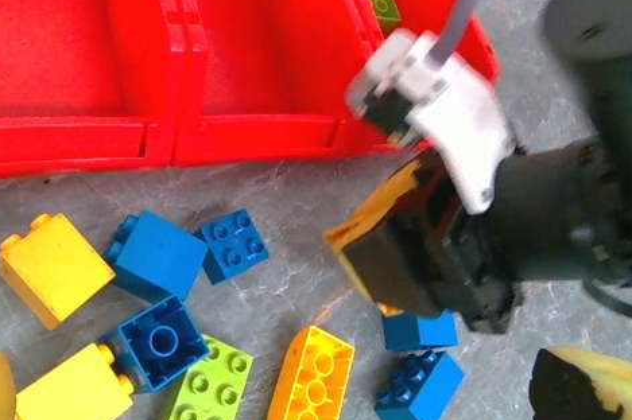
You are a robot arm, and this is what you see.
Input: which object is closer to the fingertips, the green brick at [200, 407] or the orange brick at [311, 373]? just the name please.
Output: the green brick
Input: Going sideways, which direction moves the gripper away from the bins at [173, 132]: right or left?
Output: right
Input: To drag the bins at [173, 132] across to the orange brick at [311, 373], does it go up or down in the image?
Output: down
